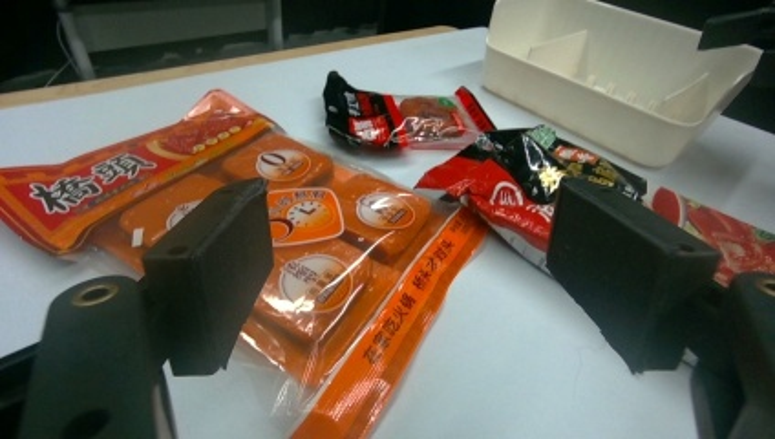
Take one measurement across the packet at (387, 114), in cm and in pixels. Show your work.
Real span ≈ 15.0 cm
Endpoints: (325, 107), (492, 128)
Apparent span = √((492 - 325)² + (128 - 107)²) = 168 px
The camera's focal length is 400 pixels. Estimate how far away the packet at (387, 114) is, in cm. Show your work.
Depth = focal length · real span / apparent span = 400 · 15.0 / 168 = 35.7 cm
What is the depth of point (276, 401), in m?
0.168
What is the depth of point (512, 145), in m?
0.302
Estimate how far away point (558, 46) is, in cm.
43.5
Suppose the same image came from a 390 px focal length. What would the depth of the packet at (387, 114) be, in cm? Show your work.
Depth = focal length · real span / apparent span = 390 · 15.0 / 168 = 34.8 cm
